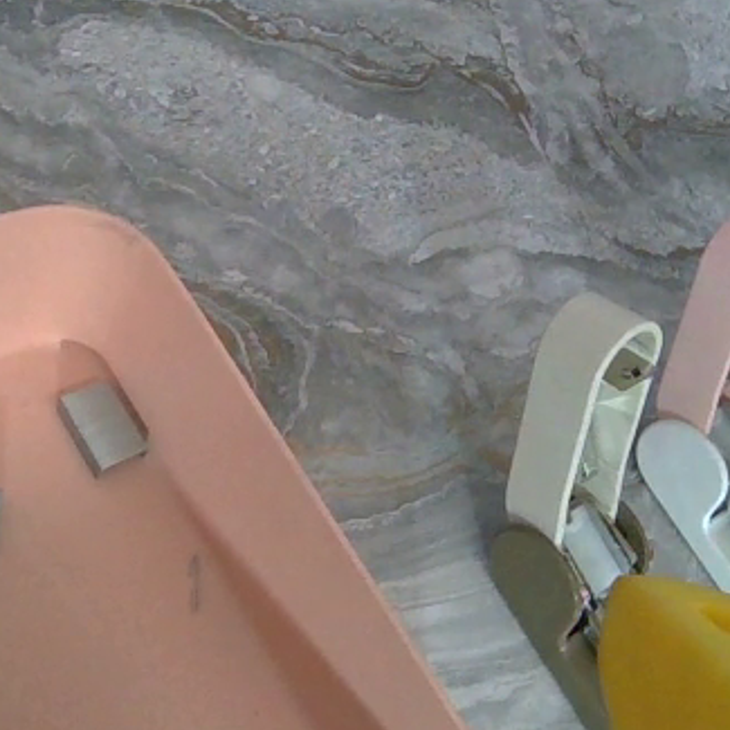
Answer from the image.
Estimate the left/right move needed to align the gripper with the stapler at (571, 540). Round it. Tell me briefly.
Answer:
Estimate: 3 inches to the right.
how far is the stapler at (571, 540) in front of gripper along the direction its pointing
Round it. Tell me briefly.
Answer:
Looks like 4 inches.
